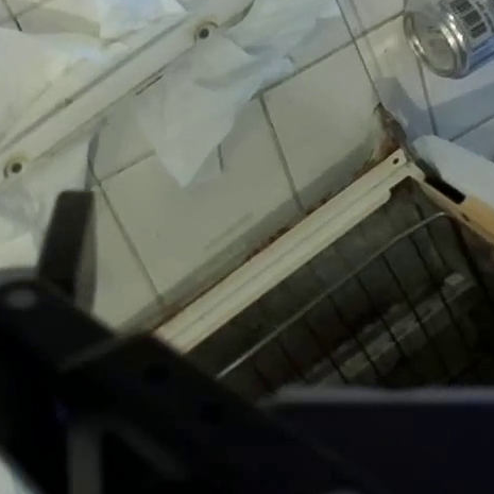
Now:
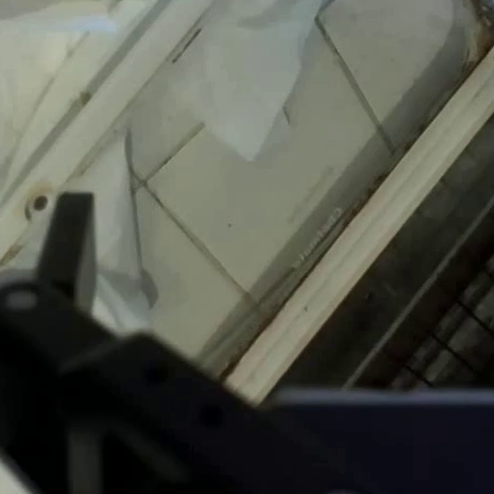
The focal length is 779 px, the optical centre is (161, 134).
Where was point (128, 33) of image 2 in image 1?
[110, 65]
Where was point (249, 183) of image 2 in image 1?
[181, 207]
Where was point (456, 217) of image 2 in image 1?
[340, 281]
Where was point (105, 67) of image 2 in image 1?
[88, 84]
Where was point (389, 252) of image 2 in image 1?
[277, 291]
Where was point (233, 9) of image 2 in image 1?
[193, 69]
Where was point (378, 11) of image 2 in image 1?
[312, 103]
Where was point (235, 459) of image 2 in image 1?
on the gripper
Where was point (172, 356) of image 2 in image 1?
on the gripper
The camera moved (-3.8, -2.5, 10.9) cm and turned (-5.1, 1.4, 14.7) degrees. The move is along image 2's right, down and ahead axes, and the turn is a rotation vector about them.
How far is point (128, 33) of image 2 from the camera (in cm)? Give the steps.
In image 1: (110, 65)
Lens distortion: small
Corrected for the turn = (110, 65) rotated by (5.1, -1.4, -14.7) degrees = (65, 13)
Disparity in x = 65 − 128 = -63 px
Pixels from centre = 65 − 161 = -96 px
Depth = (focal length × move right − pixels from centre × move ahead) / disparity = (779 × (-3.8) − (-96) × 10.9) / (-63) = (-2960.2 − (-1046.4)) / (-63) = -1913.8 / (-63) = 30.4 cm
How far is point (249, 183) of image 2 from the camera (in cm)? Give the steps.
In image 1: (181, 207)
Lens distortion: small
Corrected for the turn = (181, 207) rotated by (5.1, -1.4, -14.7) degrees = (171, 133)
Disparity in x = 171 − 249 = -78 px
Pixels from centre = 171 − 161 = 10 px
Depth = (focal length × move right − pixels from centre × move ahead) / disparity = (779 × (-3.8) − 10 × 10.9) / (-78) = (-2960.2 − 109) / (-78) = -3069.2 / (-78) = 39.3 cm
